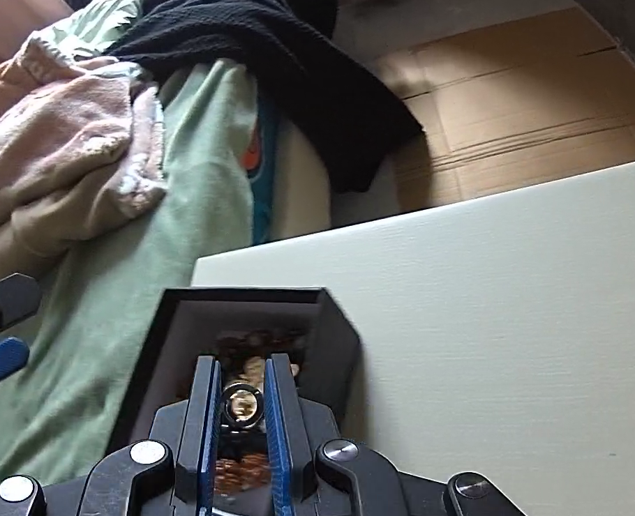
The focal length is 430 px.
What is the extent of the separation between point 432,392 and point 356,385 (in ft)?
0.141

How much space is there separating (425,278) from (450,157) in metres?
0.690

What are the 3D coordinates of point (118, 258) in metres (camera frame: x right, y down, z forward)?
(-0.190, 0.000, 0.383)

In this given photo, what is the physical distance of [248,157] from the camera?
1.772ft

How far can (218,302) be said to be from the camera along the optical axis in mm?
238

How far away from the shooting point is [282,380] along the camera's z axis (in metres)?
0.108

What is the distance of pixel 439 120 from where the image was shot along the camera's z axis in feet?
3.051

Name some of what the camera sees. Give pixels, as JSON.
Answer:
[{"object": "small dark ring", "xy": [241, 404]}]

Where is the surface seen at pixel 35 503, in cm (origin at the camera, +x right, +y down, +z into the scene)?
(-4.6, 4.3, 5.3)

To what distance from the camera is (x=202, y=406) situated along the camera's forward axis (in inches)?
3.54

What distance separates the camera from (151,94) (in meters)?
0.515

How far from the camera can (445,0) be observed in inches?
46.61

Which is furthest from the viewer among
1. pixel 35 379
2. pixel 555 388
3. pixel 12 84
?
pixel 12 84

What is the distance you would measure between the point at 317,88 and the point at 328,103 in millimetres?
42

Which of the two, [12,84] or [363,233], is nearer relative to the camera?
[363,233]

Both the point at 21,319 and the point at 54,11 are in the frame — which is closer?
the point at 21,319

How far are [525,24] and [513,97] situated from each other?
340 millimetres

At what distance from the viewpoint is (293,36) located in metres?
0.638
